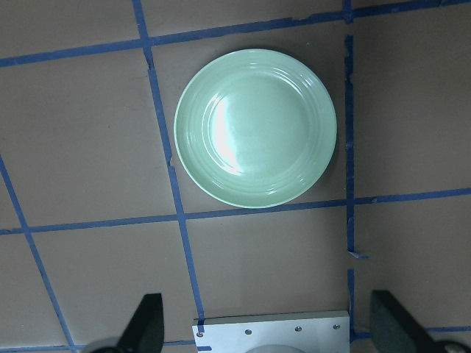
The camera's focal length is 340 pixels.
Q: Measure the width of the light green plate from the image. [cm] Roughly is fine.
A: 20cm
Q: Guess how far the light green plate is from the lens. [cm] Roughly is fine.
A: 44cm
